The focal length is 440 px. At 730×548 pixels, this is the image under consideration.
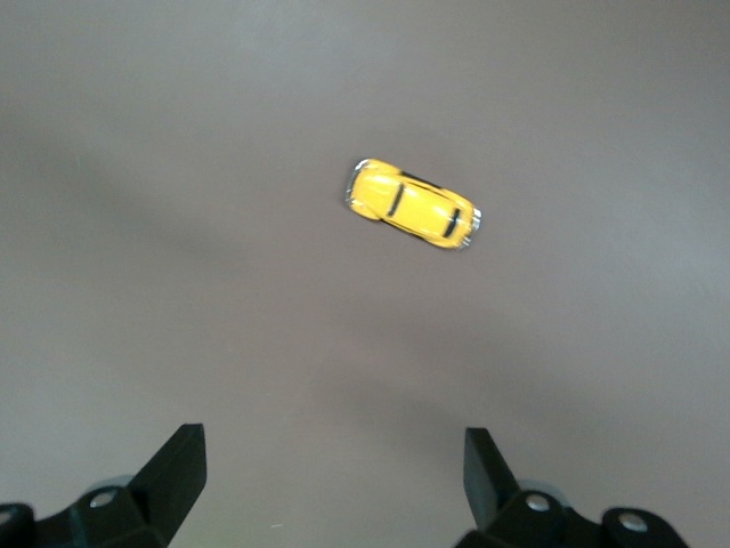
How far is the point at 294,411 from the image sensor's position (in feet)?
1.412

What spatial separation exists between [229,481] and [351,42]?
43.2cm

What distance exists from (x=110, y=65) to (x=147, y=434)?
34.7 cm

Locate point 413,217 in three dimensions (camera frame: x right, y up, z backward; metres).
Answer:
(0.036, 0.046, -0.351)

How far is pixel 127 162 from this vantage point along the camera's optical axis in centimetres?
38.5

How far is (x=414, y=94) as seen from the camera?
36.0 centimetres

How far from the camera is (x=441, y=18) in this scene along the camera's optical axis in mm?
346

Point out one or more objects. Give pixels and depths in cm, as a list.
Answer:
- car (412, 206): 34.8 cm

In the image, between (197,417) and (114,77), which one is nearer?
(114,77)

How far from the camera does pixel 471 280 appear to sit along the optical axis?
1.289ft

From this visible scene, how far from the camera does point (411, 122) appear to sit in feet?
1.200

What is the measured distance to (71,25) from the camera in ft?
1.185

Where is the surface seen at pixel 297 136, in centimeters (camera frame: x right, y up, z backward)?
(-6.0, 11.8, -37.3)

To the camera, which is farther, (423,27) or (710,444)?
(710,444)

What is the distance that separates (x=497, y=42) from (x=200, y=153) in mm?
262

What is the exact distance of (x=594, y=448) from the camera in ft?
1.386

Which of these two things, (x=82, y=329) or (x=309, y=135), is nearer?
(x=309, y=135)

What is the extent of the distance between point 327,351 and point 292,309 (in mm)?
51
